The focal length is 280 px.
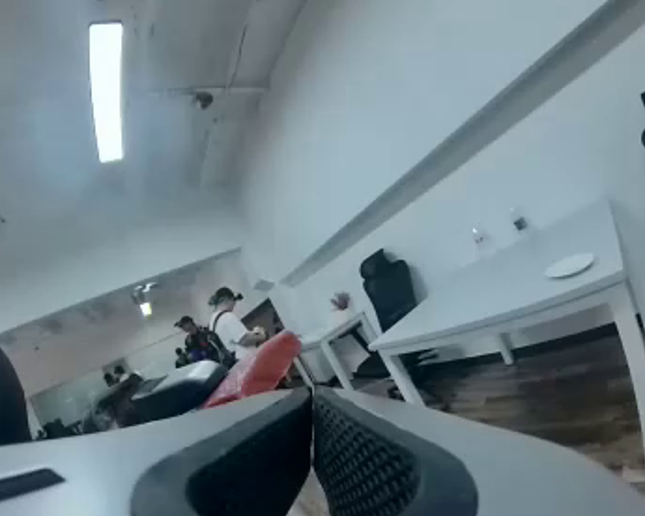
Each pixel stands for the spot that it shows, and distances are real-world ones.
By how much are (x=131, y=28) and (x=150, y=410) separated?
2489mm

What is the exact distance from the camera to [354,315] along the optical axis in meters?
2.672

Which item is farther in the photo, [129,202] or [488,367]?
[129,202]

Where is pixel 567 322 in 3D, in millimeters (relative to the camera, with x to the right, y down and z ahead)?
(1492, 395, 1402)

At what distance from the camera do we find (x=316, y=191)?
242.3 centimetres

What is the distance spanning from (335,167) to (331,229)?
53.4 centimetres

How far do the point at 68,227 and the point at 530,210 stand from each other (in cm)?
410.3

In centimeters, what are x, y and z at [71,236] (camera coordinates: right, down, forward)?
(-272.7, -22.9, 247.0)

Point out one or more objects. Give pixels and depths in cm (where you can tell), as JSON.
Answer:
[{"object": "plate", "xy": [569, 266], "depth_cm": 66.9}, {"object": "meat", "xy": [251, 363]}]

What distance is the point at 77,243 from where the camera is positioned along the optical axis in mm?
2487

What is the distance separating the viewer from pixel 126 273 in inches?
105.70

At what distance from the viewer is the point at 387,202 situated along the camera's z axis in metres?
2.096

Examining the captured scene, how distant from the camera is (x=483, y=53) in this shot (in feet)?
3.757

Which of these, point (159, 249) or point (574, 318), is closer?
point (574, 318)

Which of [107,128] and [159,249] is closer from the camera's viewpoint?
[107,128]

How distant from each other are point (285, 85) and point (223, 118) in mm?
750

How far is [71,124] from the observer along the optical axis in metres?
1.872

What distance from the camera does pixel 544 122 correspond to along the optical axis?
116.2cm
